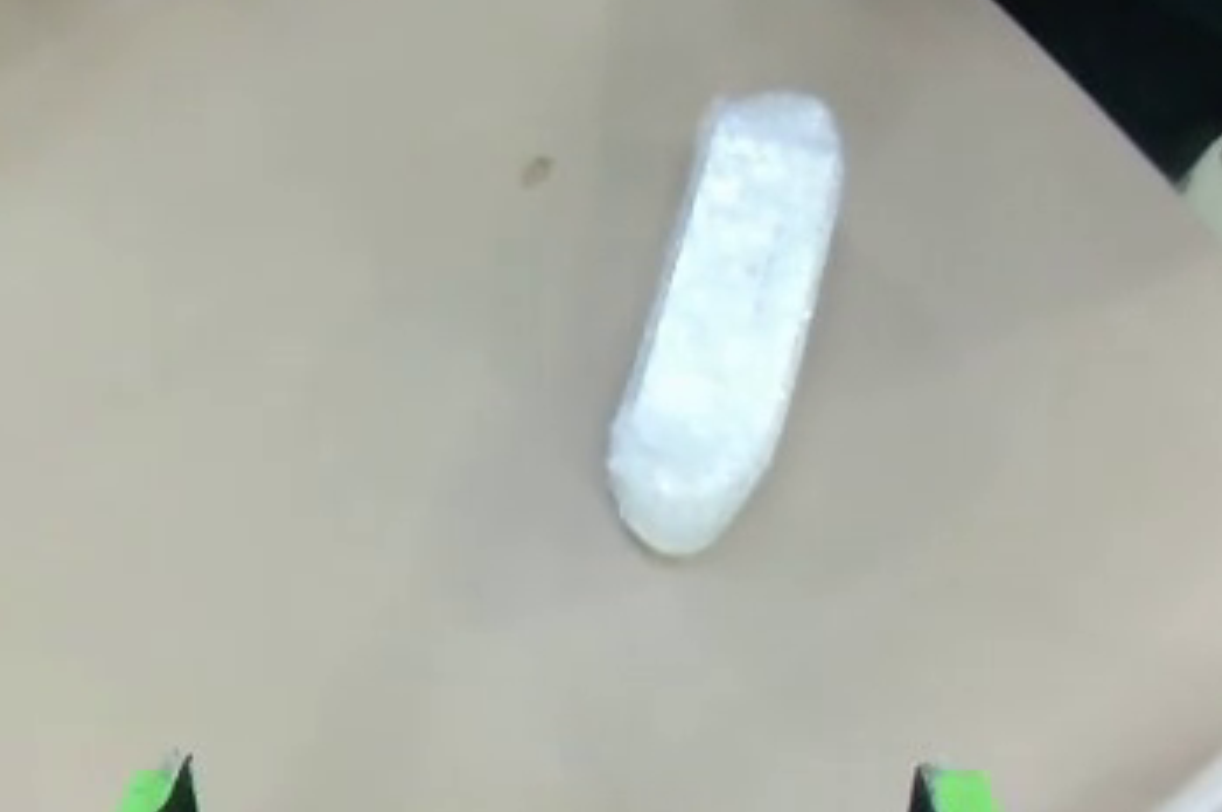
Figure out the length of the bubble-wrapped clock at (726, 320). It's 18.5 cm long.
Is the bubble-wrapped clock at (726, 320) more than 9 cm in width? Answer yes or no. No.
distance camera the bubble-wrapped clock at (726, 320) Its depth is about 43.6 cm.
